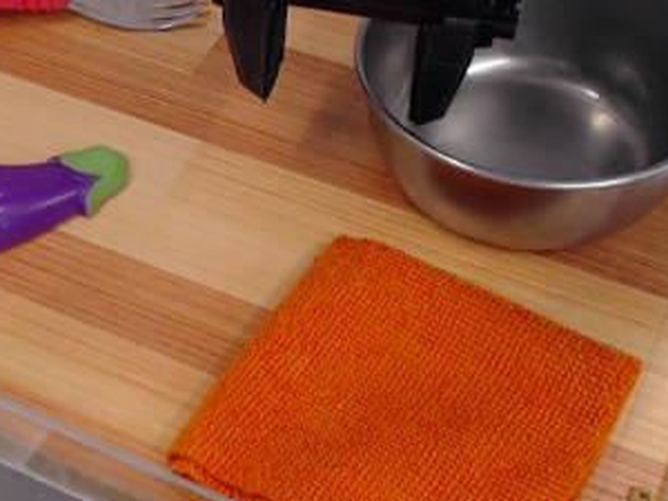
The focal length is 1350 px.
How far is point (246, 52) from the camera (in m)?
0.441
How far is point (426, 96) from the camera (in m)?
0.436
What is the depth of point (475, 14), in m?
0.408
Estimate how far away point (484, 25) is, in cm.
41.7
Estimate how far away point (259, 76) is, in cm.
44.9
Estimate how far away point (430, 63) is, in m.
0.422
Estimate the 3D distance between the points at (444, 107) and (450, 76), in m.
0.017
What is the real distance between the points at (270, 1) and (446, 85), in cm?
6.2
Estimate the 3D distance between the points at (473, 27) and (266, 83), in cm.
7.6
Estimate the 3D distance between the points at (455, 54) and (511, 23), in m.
0.019
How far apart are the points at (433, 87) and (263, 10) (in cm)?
6.0
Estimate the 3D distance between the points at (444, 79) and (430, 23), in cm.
2.1
